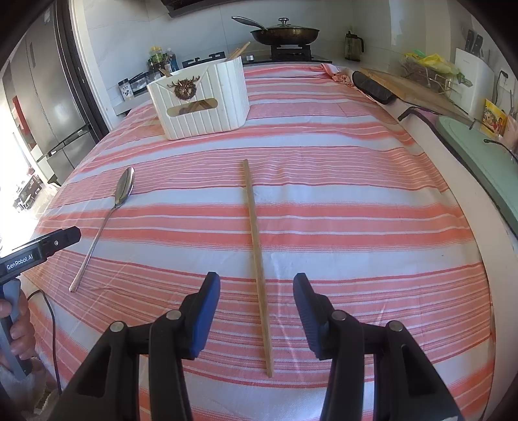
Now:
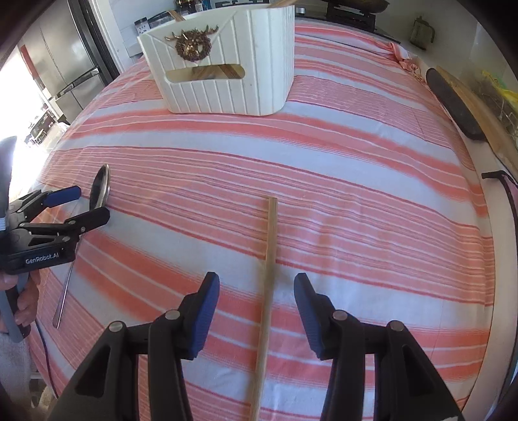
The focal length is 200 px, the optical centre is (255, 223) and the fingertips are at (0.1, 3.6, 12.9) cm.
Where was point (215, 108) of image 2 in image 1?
[201, 130]
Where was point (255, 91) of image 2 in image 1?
[225, 114]
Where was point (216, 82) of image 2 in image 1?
[201, 112]
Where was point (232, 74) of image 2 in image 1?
[208, 107]
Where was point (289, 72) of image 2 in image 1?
[245, 99]
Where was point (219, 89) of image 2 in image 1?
[203, 116]
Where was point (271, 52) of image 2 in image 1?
[231, 88]
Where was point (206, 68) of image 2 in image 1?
[193, 104]
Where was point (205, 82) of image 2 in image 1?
[193, 113]
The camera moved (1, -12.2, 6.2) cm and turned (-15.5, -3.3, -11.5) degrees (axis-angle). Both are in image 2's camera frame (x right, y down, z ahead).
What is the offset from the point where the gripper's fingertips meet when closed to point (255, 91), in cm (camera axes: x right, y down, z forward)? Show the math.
Match in image 1: (225, 114)
Lens distortion: too large to triangulate
Depth by eye ≈ 16.7 cm
Right of the camera ≈ 0.0 cm
Down from the camera ≈ -13.2 cm
From the fingertips = (right, down, depth) - fingertips = (0.0, -13.2, 16.7) - (0.1, 3.6, 12.9) = (-0.1, -16.8, 3.8) cm
Is that point where the fingertips would close? no
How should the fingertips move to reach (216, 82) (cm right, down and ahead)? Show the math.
Match in image 1: (201, 112)
Lens distortion: too large to triangulate
Depth by eye ≈ 16.5 cm
Right of the camera ≈ -4.0 cm
Down from the camera ≈ -14.6 cm
From the fingertips = (right, down, depth) - fingertips = (-4.0, -14.6, 16.5) - (0.1, 3.6, 12.9) = (-4.1, -18.2, 3.6) cm
Is that point where the fingertips would close? no
